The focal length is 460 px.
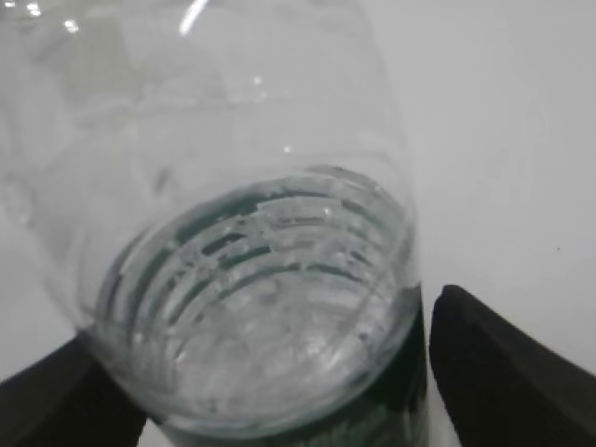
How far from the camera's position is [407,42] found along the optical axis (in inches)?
13.39

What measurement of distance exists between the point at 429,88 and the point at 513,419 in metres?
0.238

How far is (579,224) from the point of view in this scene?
18.7 cm

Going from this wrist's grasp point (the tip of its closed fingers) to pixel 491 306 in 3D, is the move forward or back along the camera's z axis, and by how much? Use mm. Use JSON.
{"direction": "forward", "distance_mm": 47}

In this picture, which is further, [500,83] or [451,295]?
[500,83]

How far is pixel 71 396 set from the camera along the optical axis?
74 millimetres

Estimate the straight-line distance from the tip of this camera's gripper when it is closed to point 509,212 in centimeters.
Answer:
12.2

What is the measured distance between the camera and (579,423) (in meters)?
0.062

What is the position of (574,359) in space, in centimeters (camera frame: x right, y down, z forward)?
(8.8, 4.9, 14.8)

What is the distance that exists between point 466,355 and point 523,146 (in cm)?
16.3

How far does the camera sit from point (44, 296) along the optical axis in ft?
0.701

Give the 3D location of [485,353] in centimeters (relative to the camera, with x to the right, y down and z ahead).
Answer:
(3.6, 2.9, 9.0)

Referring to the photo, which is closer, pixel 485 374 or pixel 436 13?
pixel 485 374

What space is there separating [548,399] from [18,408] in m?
0.079

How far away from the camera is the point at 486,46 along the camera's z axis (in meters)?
0.312

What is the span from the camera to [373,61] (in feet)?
1.035

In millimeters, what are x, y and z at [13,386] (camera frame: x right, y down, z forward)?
(-47, 29, 75)

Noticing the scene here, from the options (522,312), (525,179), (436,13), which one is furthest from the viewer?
(436,13)

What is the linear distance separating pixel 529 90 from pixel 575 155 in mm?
63

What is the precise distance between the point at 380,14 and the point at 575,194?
252 mm

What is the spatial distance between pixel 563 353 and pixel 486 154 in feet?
0.356

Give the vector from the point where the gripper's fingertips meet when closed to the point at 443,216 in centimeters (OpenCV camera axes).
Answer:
(6.5, -2.1, 8.2)

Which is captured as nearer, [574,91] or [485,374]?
[485,374]

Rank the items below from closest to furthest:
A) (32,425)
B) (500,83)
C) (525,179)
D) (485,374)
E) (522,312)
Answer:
(32,425) < (485,374) < (522,312) < (525,179) < (500,83)

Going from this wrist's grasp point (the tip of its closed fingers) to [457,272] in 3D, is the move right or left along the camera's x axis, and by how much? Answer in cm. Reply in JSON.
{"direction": "right", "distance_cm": 6.3}

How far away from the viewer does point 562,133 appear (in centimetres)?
23.1

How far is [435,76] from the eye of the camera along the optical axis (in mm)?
294
